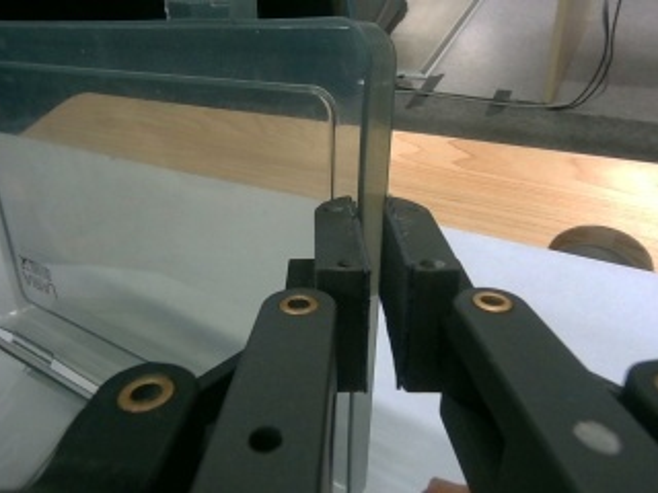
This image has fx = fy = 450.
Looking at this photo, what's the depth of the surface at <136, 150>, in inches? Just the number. 5.9
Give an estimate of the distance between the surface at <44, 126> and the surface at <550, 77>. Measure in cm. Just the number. 148.6
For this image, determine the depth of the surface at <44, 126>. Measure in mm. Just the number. 172
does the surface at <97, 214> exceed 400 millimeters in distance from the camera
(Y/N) N
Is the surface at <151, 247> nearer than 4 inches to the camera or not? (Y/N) N
